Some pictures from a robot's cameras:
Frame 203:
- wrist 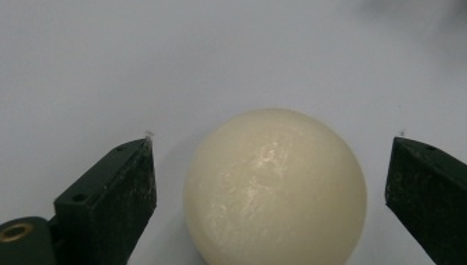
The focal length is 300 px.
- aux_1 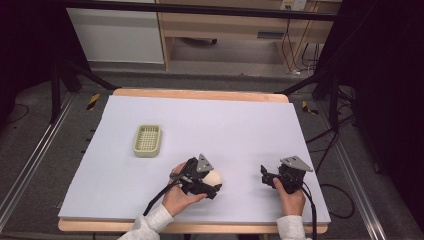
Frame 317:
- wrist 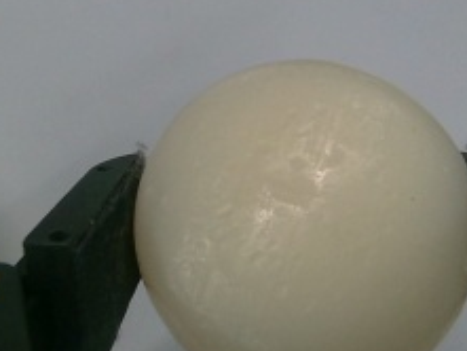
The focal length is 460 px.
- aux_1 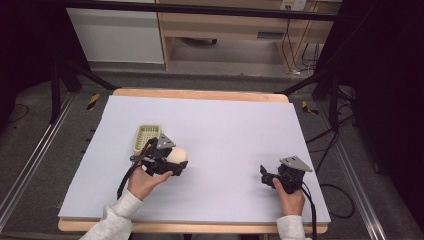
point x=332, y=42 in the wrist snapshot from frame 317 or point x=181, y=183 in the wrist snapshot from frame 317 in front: Point x=181, y=183 in the wrist snapshot from frame 317.
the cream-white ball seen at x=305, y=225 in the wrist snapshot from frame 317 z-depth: 0.072m.
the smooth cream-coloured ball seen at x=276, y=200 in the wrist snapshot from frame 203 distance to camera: 0.097m.
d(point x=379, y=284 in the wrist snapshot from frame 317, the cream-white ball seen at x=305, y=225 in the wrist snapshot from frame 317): 0.014m.
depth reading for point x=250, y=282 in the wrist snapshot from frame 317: 0.071m.
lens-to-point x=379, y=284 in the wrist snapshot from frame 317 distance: 0.070m.
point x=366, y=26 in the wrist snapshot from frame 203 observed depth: 0.184m.
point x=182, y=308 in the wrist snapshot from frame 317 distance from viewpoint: 0.074m.
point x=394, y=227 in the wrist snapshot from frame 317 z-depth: 0.073m.
